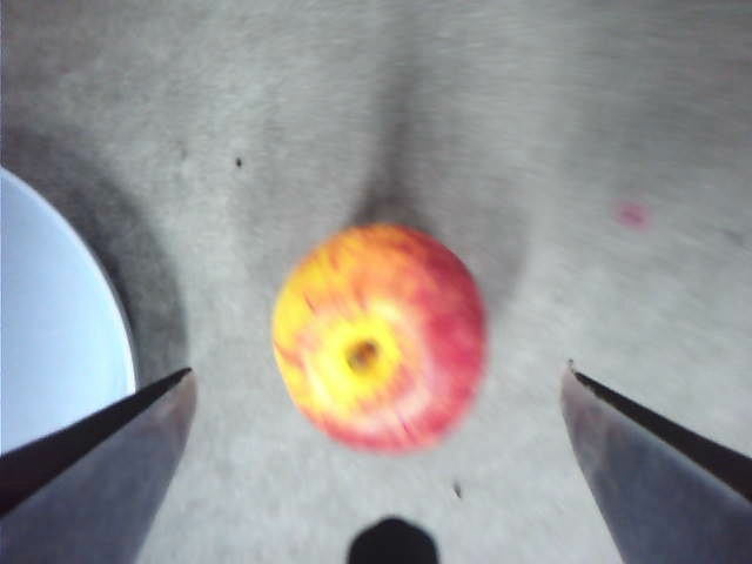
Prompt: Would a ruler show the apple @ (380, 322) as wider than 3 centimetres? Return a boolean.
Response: true

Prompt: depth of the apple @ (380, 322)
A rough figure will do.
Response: That's 16 centimetres.

